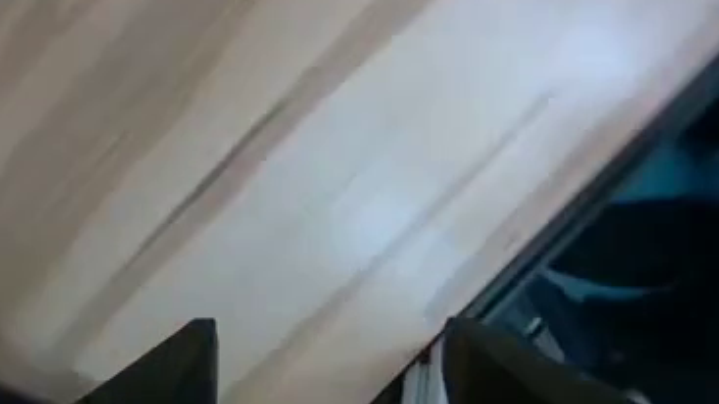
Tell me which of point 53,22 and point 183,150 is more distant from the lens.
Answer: point 183,150
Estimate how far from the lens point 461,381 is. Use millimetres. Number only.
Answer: 100
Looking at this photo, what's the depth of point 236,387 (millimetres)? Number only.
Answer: 236
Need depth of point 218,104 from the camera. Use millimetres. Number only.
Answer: 181
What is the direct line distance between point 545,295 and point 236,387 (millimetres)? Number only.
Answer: 158
